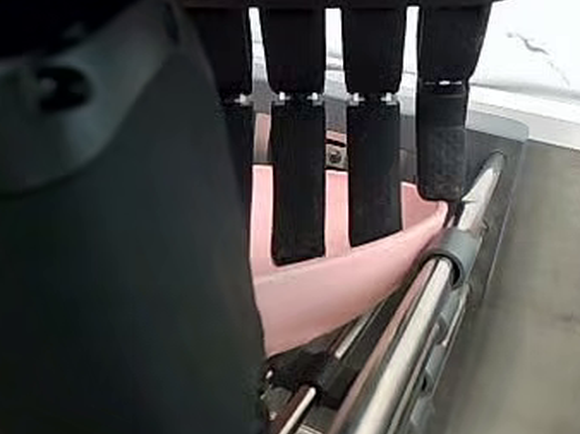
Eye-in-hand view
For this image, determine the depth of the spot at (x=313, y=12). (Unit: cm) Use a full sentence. In camera coordinates, the spot at (x=313, y=12) has a depth of 11.5 centimeters.
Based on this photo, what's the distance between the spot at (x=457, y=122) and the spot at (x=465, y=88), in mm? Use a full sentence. The segment joining the spot at (x=457, y=122) and the spot at (x=465, y=88) has a length of 11 millimeters.
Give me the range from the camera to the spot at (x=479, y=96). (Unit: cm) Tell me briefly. The spot at (x=479, y=96) is at a depth of 32.0 centimeters.
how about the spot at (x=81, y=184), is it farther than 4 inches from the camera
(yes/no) No
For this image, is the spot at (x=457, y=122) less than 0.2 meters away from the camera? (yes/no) Yes
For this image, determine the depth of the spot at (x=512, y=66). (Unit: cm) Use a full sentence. From the viewpoint of this photo, the spot at (x=512, y=66) is 32.1 centimeters away.
